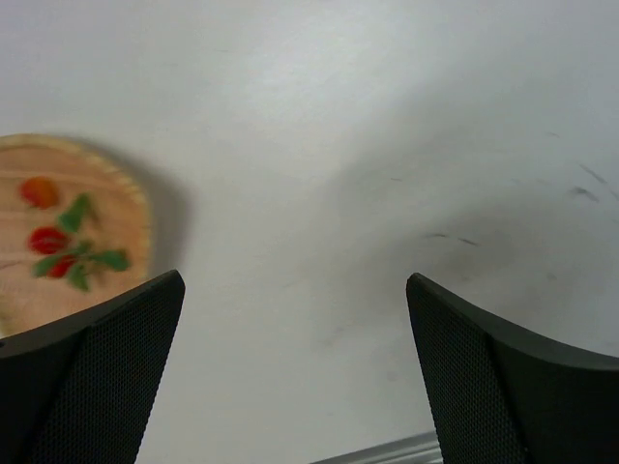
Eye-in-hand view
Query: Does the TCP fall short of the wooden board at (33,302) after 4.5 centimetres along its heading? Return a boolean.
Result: true
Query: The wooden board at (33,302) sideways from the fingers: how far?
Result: left by 24.7 centimetres
